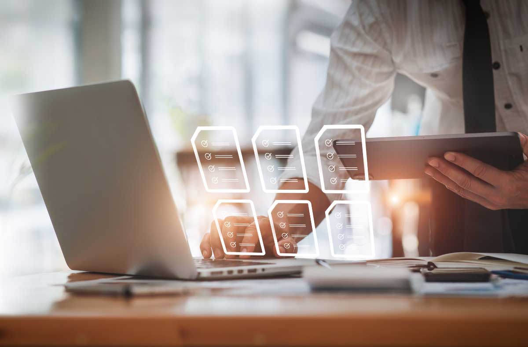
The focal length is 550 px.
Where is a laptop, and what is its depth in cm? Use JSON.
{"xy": [113, 186], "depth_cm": 59.5}
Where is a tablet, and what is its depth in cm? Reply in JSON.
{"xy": [425, 148], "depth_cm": 73.2}
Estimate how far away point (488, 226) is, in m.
1.018
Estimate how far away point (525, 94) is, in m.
1.051
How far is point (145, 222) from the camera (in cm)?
59.1
